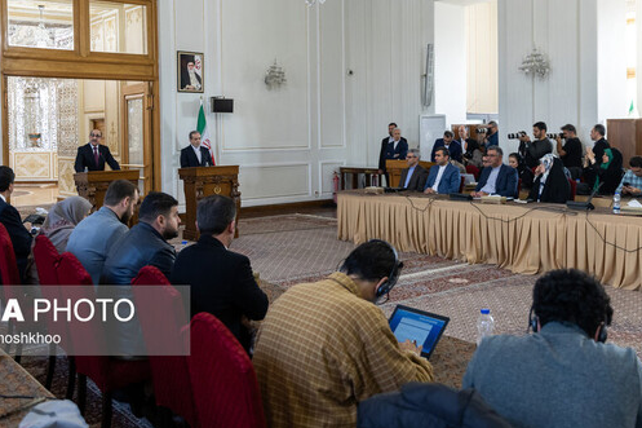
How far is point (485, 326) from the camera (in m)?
2.760
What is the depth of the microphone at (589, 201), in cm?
629.3
